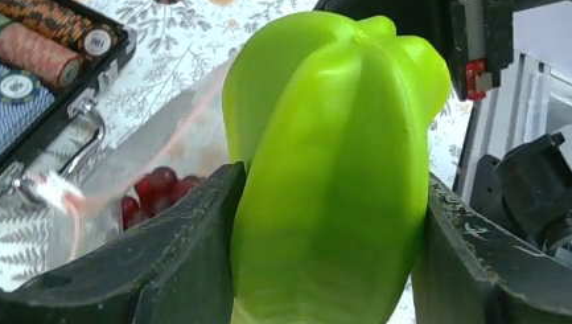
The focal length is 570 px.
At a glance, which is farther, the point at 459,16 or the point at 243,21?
the point at 243,21

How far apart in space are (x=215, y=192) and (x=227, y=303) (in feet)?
0.084

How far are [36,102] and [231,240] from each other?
0.465 metres

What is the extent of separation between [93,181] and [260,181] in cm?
45.1

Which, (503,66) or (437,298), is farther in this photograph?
(503,66)

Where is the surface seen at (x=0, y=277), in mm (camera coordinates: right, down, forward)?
(-223, 89, 473)

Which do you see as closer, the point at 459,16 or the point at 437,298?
the point at 437,298

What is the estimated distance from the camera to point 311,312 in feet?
0.430

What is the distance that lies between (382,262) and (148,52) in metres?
0.554

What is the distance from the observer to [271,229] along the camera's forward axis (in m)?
0.118

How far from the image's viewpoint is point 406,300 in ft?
1.757

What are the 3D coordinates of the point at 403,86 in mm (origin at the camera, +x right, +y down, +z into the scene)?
(22, -14, 104)

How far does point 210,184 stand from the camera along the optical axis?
130mm

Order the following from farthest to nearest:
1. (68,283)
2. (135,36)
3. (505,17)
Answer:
1. (135,36)
2. (505,17)
3. (68,283)

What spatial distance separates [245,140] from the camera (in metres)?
0.143

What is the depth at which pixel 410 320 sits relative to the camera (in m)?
0.528

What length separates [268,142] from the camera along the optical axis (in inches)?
4.35

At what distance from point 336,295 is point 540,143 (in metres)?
0.412

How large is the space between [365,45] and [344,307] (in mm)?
57

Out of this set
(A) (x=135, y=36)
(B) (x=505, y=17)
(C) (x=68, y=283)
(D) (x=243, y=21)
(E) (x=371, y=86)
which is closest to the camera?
(C) (x=68, y=283)

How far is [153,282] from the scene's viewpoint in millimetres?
80

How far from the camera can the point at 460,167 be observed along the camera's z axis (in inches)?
25.13

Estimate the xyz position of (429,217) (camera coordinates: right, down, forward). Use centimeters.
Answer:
(2.9, 1.1, 11.3)
